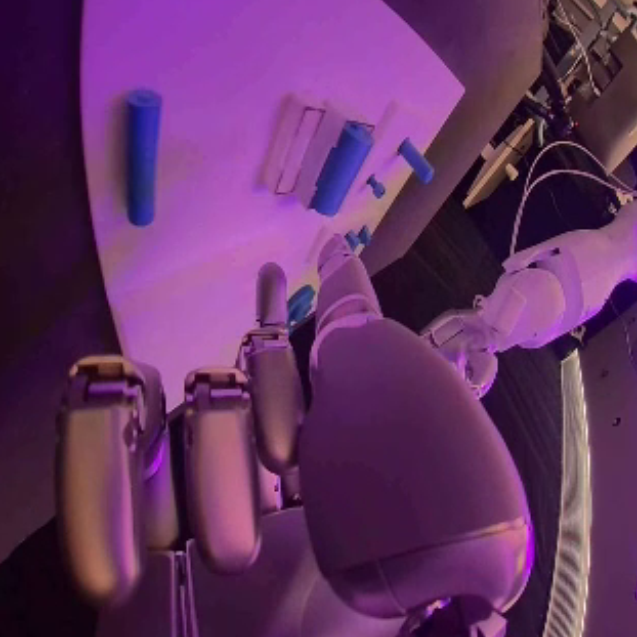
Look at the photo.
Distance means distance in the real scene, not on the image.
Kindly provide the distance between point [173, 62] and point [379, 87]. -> about 16.0 cm
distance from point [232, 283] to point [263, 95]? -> about 14.6 cm
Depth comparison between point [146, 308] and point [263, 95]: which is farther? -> point [146, 308]
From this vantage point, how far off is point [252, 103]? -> about 13.4 cm
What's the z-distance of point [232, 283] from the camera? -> about 25.1 cm
